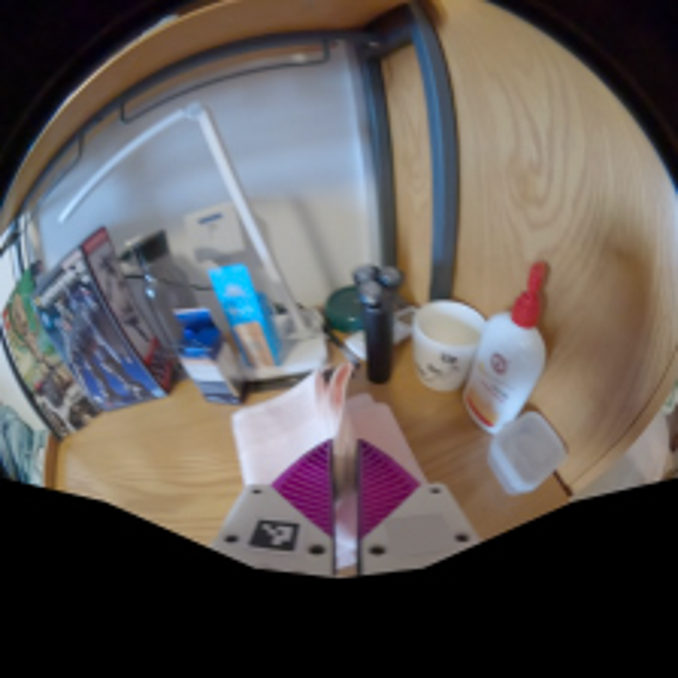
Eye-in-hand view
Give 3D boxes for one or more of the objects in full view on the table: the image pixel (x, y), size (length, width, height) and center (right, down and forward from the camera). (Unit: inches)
- white bottle with red pump: [510, 358]; [2.5, 1.9, 6.9]; [6.7, 1.6, 9.3] in

